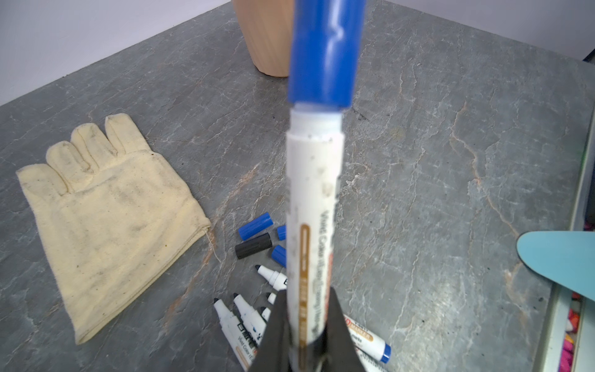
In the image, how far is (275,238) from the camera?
0.215 meters

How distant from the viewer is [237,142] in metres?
0.283

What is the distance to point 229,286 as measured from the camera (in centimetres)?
19.4

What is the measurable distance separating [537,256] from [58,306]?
1.457 ft

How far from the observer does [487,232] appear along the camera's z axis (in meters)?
0.213

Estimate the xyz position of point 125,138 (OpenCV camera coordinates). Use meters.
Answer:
(-0.236, -0.055, 0.280)

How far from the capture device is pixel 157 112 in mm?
318

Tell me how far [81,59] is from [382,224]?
1.900 feet

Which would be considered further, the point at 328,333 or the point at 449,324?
the point at 449,324

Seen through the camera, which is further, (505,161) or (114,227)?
(505,161)

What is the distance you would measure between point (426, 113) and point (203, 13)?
0.522 metres

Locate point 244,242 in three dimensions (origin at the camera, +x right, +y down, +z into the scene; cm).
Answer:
(-5.5, 5.4, 20.4)

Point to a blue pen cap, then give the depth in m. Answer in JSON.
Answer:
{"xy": [324, 54], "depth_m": 0.040}

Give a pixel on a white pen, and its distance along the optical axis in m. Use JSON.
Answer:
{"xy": [314, 209], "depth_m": 0.050}

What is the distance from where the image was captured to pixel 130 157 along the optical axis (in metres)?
0.263

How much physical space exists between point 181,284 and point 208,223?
2.19 inches

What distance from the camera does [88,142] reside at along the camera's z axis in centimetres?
27.3

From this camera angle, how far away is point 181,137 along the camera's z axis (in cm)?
29.0

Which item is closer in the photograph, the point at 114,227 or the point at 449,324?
the point at 449,324
